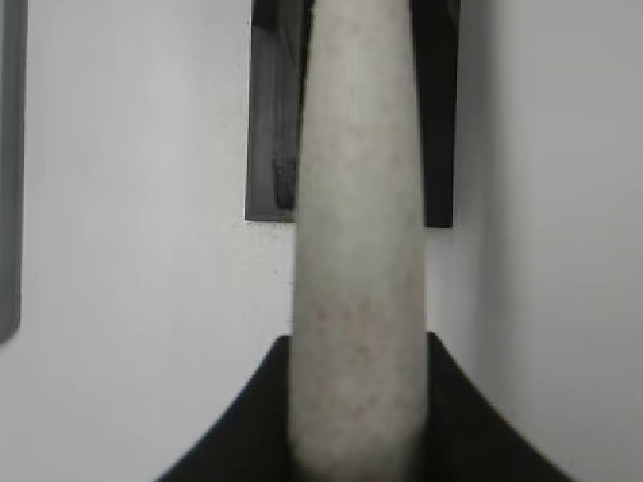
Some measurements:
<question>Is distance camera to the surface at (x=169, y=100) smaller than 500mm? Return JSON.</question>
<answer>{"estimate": true}</answer>
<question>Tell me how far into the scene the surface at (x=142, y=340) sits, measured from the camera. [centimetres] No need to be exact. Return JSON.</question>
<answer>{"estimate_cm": 26}</answer>
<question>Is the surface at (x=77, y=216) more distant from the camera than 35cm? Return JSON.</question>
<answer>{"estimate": false}</answer>
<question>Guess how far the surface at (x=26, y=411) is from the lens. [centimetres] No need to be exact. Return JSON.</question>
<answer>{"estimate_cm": 27}</answer>
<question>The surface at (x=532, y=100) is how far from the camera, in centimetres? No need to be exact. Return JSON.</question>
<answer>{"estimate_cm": 25}</answer>
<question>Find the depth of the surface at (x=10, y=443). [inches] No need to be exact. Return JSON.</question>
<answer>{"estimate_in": 11}</answer>
